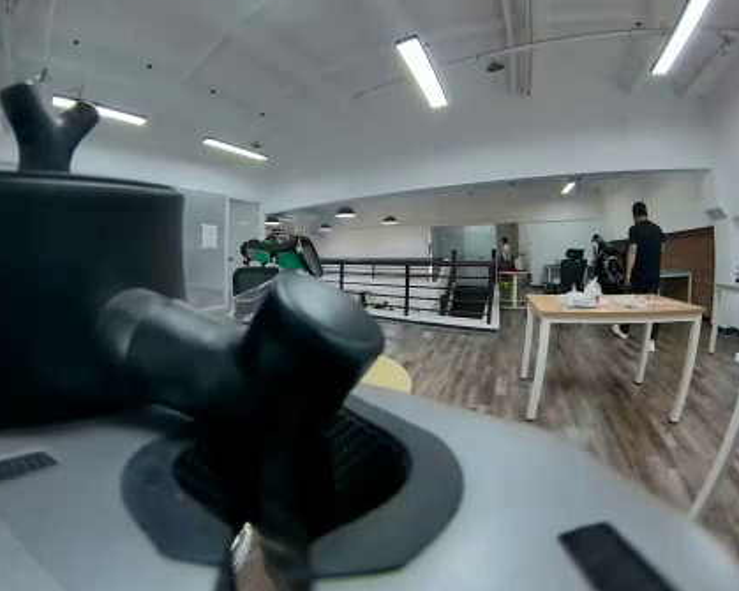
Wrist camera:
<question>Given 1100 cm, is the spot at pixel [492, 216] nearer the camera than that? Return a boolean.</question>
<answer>true</answer>
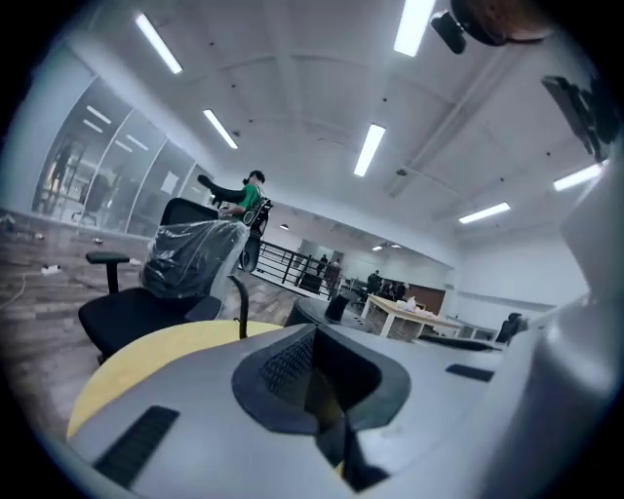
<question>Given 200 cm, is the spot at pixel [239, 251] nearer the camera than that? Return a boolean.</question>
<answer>true</answer>
